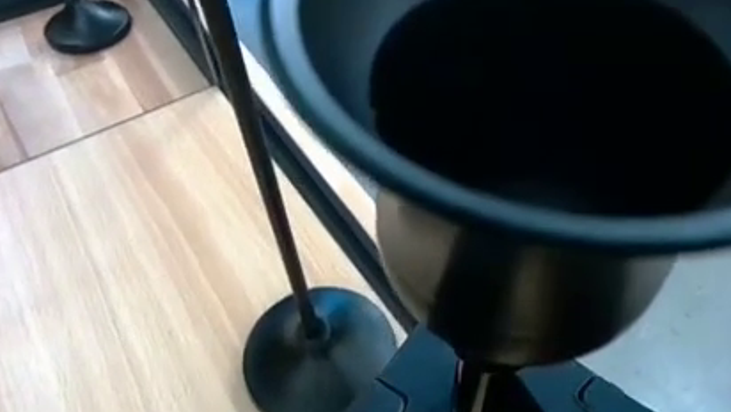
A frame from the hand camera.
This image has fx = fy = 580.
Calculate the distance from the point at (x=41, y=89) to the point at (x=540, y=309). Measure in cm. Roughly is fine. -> 51 centimeters
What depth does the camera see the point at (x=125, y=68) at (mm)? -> 489 millimeters
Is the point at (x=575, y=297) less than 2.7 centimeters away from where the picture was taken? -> No
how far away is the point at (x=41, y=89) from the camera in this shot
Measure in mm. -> 479 millimeters
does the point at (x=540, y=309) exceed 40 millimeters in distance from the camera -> Yes
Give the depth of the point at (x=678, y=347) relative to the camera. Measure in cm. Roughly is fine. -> 116 centimeters
